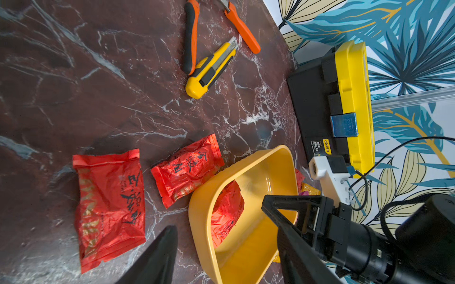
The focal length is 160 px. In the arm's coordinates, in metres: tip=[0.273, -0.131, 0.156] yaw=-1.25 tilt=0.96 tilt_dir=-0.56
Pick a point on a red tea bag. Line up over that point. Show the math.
Red tea bag: at (109, 224)
Spot straight below the gripper: (147, 196)
Error right in the image ≈ -0.035 m
Error up in the image ≈ -0.016 m
Image right, in the arm's axes = (cos(yaw), sin(yaw)) = (cos(-1.25), sin(-1.25)) = (0.315, -0.949)
Image up, in the arm's axes = (-sin(yaw), cos(yaw)) = (0.949, 0.315)
Move = error right * image right + error up * image up = -0.035 * (0.315, -0.949) + (-0.016) * (0.949, 0.315) = (-0.026, 0.028) m
Goal = tip + move = (0.273, -0.131) + (-0.026, 0.028) = (0.247, -0.103) m
Distance to move = sqrt((-0.026)^2 + 0.028^2) = 0.038 m
Already lined up (within 0.02 m)? 0.038 >= 0.02, so no
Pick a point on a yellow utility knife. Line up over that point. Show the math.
Yellow utility knife: at (211, 67)
Spot straight below the gripper: (147, 196)
Error right in the image ≈ 0.090 m
Error up in the image ≈ 0.173 m
Image right, in the arm's axes = (cos(yaw), sin(yaw)) = (cos(-1.25), sin(-1.25)) = (0.315, -0.949)
Image up, in the arm's axes = (-sin(yaw), cos(yaw)) = (0.949, 0.315)
Move = error right * image right + error up * image up = 0.090 * (0.315, -0.949) + 0.173 * (0.949, 0.315) = (0.193, -0.031) m
Goal = tip + move = (0.273, -0.131) + (0.193, -0.031) = (0.466, -0.162) m
Distance to move = sqrt(0.193^2 + (-0.031)^2) = 0.195 m
Already lined up (within 0.02 m)? 0.195 >= 0.02, so no
